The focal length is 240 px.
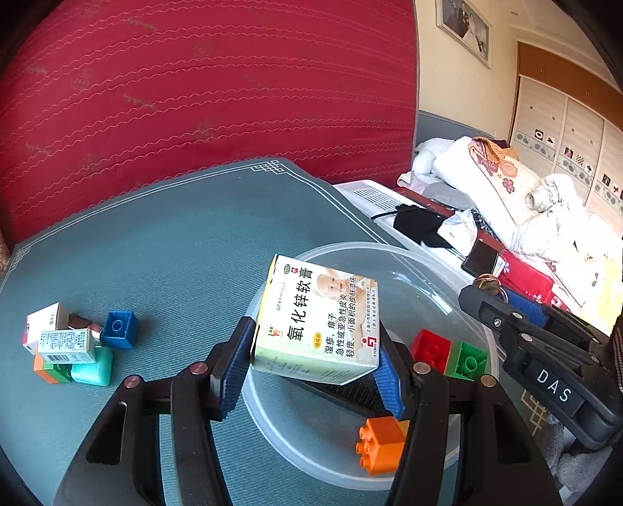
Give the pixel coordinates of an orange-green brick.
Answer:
[48,372]

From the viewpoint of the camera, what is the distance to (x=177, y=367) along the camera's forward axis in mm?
170

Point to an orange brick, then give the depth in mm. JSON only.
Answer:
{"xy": [379, 443], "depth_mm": 105}

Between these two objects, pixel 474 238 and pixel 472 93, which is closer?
pixel 474 238

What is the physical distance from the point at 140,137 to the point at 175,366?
1.737ft

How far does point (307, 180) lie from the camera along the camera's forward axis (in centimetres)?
45.1

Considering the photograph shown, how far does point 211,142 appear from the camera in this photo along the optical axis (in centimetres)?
52.1

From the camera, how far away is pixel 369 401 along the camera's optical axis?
147 mm

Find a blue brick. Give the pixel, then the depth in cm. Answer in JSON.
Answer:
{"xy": [121, 329], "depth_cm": 16.5}

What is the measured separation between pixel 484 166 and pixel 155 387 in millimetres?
1271

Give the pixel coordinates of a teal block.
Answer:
(93,366)

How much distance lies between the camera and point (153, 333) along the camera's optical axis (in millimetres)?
189

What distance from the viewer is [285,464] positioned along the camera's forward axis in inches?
4.81

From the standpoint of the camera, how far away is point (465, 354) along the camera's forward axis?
150mm

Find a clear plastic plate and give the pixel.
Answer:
(420, 273)

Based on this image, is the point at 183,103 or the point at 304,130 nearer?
the point at 183,103

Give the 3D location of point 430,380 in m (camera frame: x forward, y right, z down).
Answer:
(0.066, 0.042, 0.041)

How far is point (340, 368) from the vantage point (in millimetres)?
87

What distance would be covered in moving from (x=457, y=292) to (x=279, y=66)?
2.216ft

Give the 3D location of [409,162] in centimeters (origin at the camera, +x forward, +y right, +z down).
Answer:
(101.0, 49.5, -47.4)

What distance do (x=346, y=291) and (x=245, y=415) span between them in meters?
0.131

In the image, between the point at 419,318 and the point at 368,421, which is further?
the point at 419,318
